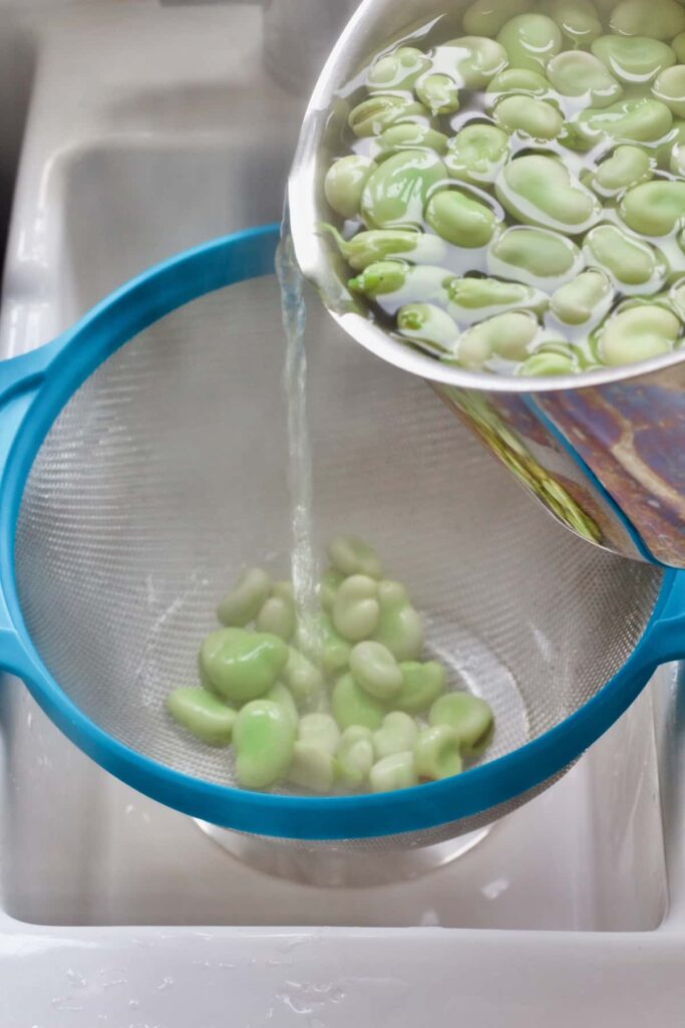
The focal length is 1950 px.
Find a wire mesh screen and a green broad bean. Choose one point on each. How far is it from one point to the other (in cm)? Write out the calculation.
Wire mesh screen: at (227, 509), depth ≈ 63.7 cm
Green broad bean: at (388, 246), depth ≈ 43.9 cm
Gap in the image plane ≈ 7.6 cm
Depth gap = 63.7 − 43.9 = 19.8 cm
Distance = √(gap in the image plane² + depth gap²) = √(7.6² + 19.8²) = 21.2 cm
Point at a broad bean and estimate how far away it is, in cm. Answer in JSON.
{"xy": [547, 195], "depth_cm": 44.0}
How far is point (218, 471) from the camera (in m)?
0.628
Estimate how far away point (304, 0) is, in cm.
63.2
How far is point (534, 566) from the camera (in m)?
0.598
